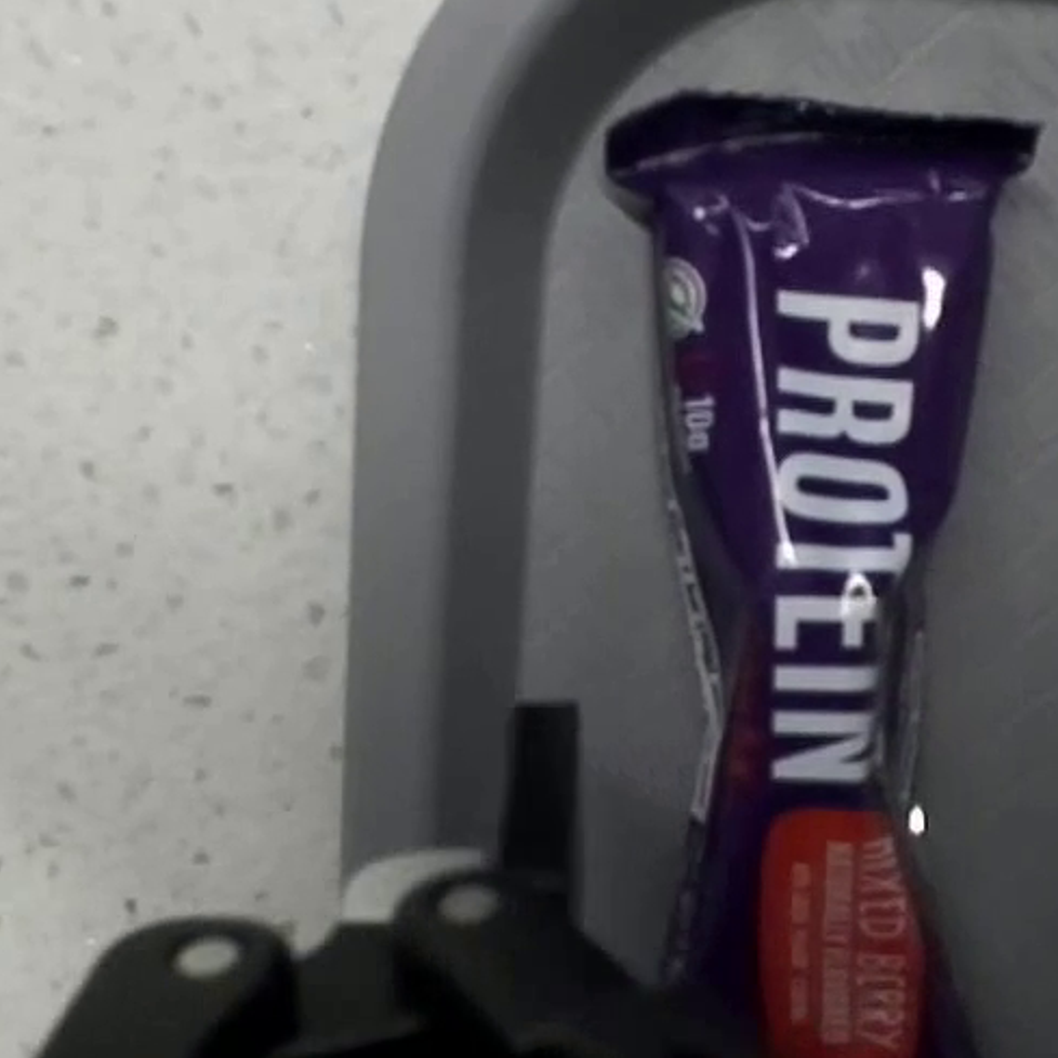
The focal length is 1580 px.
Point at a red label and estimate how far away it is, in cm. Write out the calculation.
Pixel: (844, 953)
Endpoints: (760, 948), (922, 948)
Size in pixels = 922 - 760 = 162 px
Physical size: about 1.9 cm
Depth = focal length * physical size / size in pixels = 1580 * 1.9 / 162 = 18.5 cm
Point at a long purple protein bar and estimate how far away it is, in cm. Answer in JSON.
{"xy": [816, 206], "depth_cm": 17.8}
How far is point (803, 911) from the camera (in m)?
0.185
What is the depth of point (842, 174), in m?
0.179
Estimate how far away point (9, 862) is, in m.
0.219
